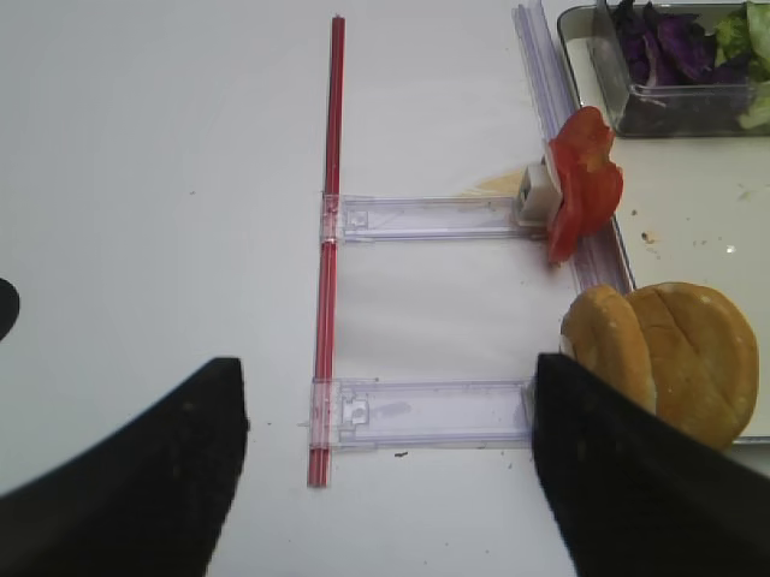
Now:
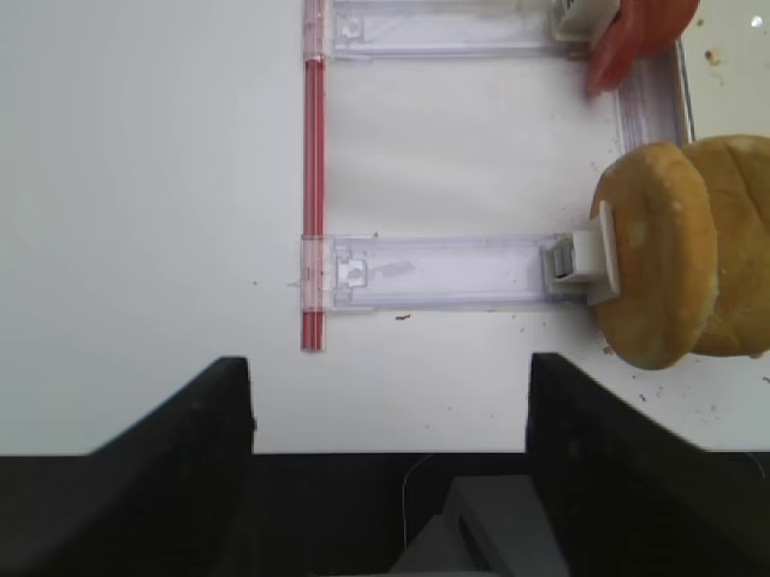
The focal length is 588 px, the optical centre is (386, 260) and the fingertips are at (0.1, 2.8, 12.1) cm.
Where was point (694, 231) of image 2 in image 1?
[628, 341]
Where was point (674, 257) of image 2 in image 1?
[616, 365]
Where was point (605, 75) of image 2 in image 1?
[557, 247]
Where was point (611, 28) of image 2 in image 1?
[559, 212]
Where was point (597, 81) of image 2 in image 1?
[552, 252]
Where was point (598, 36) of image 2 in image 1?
[551, 220]
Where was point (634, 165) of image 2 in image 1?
[581, 303]
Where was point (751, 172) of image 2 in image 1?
[676, 308]
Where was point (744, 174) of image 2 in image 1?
[671, 310]
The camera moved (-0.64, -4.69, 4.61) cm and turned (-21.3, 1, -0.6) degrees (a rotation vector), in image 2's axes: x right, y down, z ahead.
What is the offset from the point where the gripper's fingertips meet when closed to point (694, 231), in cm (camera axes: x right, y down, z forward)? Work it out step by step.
Same point in image 1: (628, 341)
Lens distortion: small
With the camera's turn undone = (628, 341) rotated by (21.3, -1, 0.6) degrees = (620, 122)
Shift in y = 122 − 231 = -109 px
Pixels from centre = 122 − 260 = -138 px
Depth = (focal length × move down − pixels from centre × move ahead) ÷ shift = (588 × (-4.69) − (-138) × 4.61) ÷ (-109) = (-2757.72 − (-636.18)) ÷ (-109) = -2121.54 ÷ (-109) = 19.5 cm
Right of the camera = (x − centre x) × depth ÷ focal length = (694 − 386) × 19.5 ÷ 588 = 10.2 cm
Down from the camera = (y − centre y) × depth ÷ focal length = (231 − 260) × 19.5 ÷ 588 = -1.0 cm
Offset = (right, down, depth) − fingertips = (10.2, -1.0, 19.5) − (0.1, 2.8, 12.1) = (10.1, -3.8, 7.4) cm
Is that point where the fingertips would close? no
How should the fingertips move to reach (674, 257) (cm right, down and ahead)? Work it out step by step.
Same point in image 1: (616, 365)
Lens distortion: small
With the camera's turn undone = (616, 365) rotated by (21.3, -1, 0.6) degrees = (605, 146)
Shift in y = 146 − 257 = -111 px
Pixels from centre = 146 − 260 = -114 px
Depth = (focal length × move down − pixels from centre × move ahead) ÷ shift = (588 × (-4.69) − (-114) × 4.61) ÷ (-111) = (-2757.72 − (-525.54)) ÷ (-111) = -2232.18 ÷ (-111) = 20.1 cm
Right of the camera = (x − centre x) × depth ÷ focal length = (674 − 386) × 20.1 ÷ 588 = 9.8 cm
Down from the camera = (y − centre y) × depth ÷ focal length = (257 − 260) × 20.1 ÷ 588 = -0.1 cm
Offset = (right, down, depth) − fingertips = (9.8, -0.1, 20.1) − (0.1, 2.8, 12.1) = (9.7, -2.9, 8.0) cm
Is that point where the fingertips would close? no
